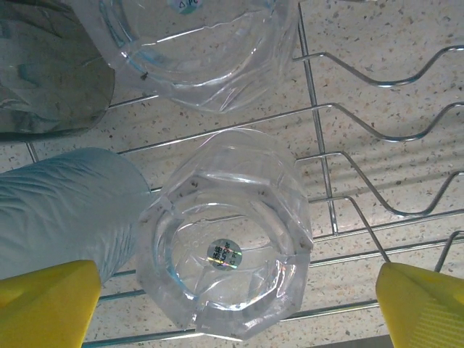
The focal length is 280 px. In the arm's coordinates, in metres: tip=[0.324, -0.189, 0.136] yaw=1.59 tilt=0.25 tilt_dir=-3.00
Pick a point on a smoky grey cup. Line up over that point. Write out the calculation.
Smoky grey cup: pixel (51, 80)
Going straight down, the gripper lands at: (242, 182)
Gap right in the image ≈ -0.083 m
Gap up in the image ≈ 0.067 m
Image right, in the arm's axes = (cos(yaw), sin(yaw)) = (cos(1.59), sin(1.59)) = (-0.019, 1.000)
Image up, in the arm's axes = (-sin(yaw), cos(yaw)) = (-1.000, -0.019)
Move = gap right × image right + gap up × image up = -0.083 × (-0.019, 1.000) + 0.067 × (-1.000, -0.019) = (-0.065, -0.084) m
Target = tip + move = (0.324, -0.189) + (-0.065, -0.084) = (0.259, -0.273) m
Length of the move = √((-0.065)² + (-0.084)²) = 0.106 m
Lined up to begin with (within 0.02 m)? 0.106 ≥ 0.02, so no
